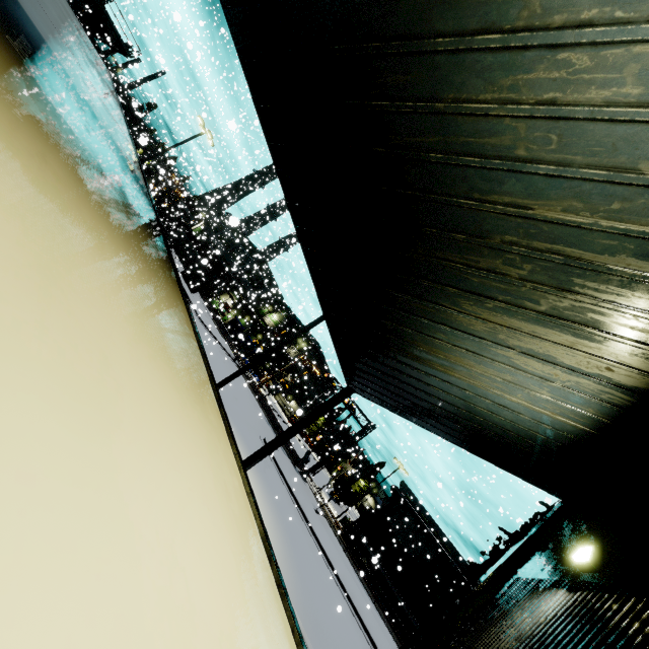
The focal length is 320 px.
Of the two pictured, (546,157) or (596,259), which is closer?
(546,157)

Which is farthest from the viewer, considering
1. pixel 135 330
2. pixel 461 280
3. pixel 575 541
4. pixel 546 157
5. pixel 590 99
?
pixel 575 541

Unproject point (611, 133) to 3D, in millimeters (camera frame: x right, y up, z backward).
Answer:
(2258, 1501, -2549)

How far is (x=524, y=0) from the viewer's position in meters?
2.29

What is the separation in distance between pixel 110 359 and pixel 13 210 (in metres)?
0.58

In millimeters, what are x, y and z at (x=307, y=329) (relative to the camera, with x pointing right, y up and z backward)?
(-668, -182, -12961)

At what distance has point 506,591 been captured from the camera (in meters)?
6.01

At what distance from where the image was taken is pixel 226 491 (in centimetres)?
155

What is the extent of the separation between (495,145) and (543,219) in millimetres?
915

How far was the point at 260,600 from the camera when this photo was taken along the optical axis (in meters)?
1.29

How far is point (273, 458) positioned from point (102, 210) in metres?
24.8

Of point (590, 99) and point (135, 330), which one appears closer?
point (135, 330)

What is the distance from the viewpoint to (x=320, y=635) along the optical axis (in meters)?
11.7

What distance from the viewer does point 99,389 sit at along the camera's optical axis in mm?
1021

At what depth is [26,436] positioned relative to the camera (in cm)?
69

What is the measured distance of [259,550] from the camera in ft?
5.06

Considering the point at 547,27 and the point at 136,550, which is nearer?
the point at 136,550

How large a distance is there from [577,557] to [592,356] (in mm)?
2546

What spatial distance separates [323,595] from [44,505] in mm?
19046

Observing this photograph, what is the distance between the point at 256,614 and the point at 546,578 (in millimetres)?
5978

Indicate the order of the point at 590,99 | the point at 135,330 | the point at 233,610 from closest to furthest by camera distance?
1. the point at 233,610
2. the point at 135,330
3. the point at 590,99

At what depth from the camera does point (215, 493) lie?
1418 mm

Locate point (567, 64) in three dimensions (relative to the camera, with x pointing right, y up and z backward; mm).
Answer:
(1801, 1929, -2406)
